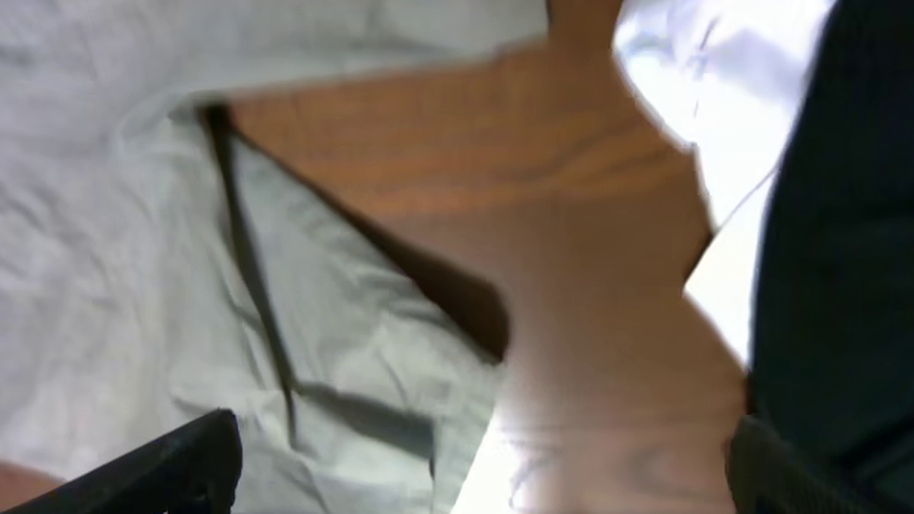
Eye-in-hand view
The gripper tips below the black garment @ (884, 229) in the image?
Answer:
Yes
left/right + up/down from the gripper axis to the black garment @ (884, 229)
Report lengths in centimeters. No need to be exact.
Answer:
Right by 22 centimeters, down by 2 centimeters
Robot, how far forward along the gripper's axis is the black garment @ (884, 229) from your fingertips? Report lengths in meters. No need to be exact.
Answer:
~0.19 meters
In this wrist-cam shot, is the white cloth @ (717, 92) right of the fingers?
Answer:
Yes
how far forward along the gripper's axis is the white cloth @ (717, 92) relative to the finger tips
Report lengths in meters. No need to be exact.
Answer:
~0.24 meters
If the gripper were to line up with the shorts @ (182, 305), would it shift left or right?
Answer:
Left
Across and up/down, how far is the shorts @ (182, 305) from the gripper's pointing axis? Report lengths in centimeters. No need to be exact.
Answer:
Left by 22 centimeters, down by 10 centimeters
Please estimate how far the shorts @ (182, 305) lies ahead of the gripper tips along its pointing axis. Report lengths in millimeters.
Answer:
~240 millimeters
